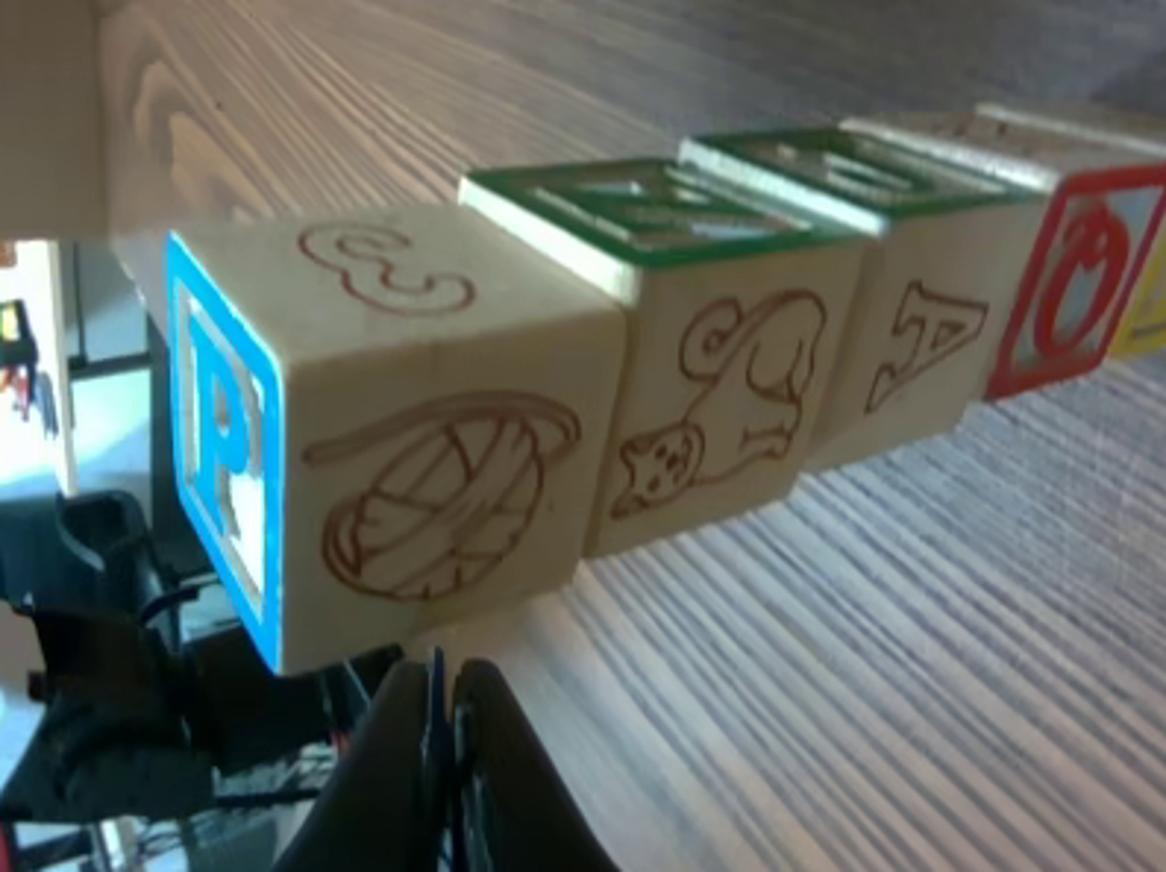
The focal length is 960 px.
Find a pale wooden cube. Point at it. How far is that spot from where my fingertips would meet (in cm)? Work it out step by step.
Where the fingertips would meet: at (443, 706), depth ~ 9.5 cm
Pale wooden cube: at (400, 356), depth ~ 6.7 cm
Forward = object depth - fingertip depth = 6.7 - 9.5 = -2.8 cm
Right of the fingertips ~ -0.3 cm
Down from the fingertips ~ -3.5 cm
Straight-line distance = sqrt(forward**2 + right**2 + down**2) = sqrt((-2.8)**2 + (-0.3)**2 + (-3.5)**2) = 4.5 cm
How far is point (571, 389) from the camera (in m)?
0.077
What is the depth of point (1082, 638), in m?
0.167
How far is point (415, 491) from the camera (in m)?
0.073
